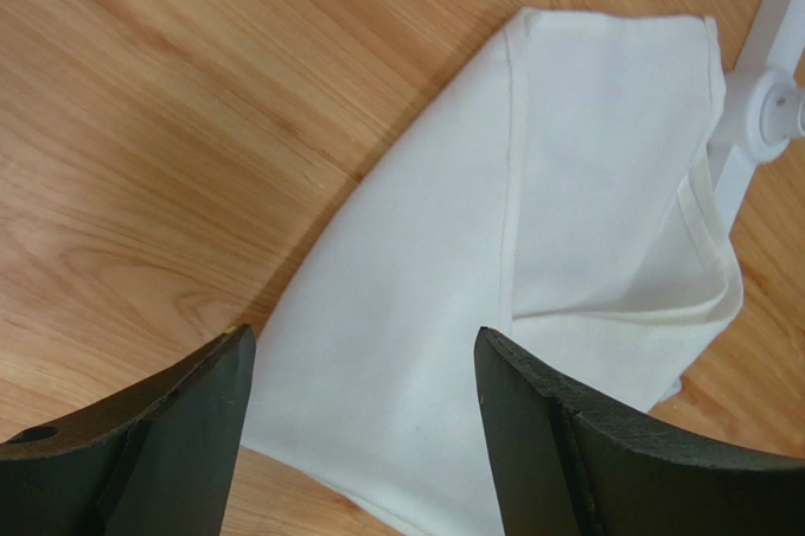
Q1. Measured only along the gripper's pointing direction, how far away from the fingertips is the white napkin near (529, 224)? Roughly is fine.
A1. 11cm

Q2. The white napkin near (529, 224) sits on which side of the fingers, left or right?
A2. right

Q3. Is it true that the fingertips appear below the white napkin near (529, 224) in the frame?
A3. yes

